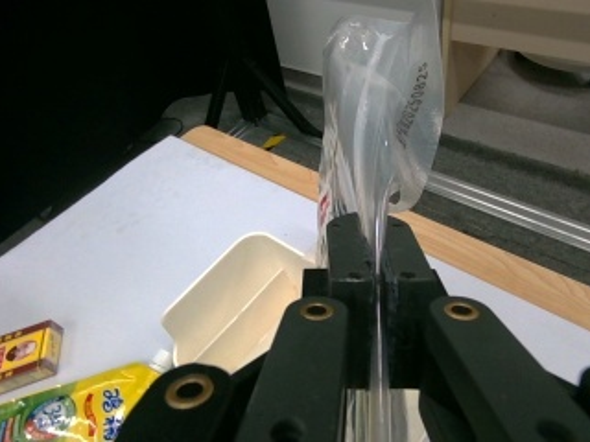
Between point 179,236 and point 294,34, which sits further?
point 294,34

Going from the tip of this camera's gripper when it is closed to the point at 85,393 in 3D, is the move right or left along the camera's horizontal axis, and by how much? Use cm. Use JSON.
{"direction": "left", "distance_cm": 22.3}

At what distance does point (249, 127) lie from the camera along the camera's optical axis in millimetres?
1787

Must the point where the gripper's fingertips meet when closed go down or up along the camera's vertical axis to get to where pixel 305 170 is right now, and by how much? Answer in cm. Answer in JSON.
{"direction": "up", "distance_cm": 8.3}

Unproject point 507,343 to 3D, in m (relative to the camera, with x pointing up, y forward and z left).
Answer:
(-0.019, 0.059, -0.033)

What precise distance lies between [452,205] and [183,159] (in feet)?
2.99

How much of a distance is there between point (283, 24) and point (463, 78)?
776 millimetres

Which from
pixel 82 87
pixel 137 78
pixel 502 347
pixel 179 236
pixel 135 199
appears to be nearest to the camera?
pixel 502 347

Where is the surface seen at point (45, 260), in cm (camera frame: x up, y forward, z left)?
(-5.4, 57.7, 34.1)

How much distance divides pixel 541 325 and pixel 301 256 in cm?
23.8

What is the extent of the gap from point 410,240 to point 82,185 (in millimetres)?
1767

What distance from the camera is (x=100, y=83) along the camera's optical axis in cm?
148.9

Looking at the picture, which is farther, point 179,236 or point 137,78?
point 137,78

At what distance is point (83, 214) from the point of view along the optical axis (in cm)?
62.5

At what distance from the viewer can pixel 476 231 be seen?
1.17m

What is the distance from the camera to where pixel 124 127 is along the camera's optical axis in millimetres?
1639

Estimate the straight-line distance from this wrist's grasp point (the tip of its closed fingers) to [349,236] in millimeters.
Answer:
15

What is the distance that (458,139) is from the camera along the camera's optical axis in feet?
4.72

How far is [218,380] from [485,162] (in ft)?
4.79

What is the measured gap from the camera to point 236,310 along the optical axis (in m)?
0.43

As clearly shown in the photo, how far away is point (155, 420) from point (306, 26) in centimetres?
175.9

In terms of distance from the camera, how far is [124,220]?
597mm

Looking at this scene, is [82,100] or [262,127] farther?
[262,127]

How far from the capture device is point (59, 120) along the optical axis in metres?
1.45

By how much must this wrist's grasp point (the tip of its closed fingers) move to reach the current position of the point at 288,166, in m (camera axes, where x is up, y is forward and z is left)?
(0.090, 0.508, 0.027)

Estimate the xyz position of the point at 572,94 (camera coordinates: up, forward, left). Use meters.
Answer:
(0.490, 1.454, -1.074)

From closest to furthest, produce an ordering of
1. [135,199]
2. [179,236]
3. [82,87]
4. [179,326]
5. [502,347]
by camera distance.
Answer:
[502,347]
[179,326]
[179,236]
[135,199]
[82,87]
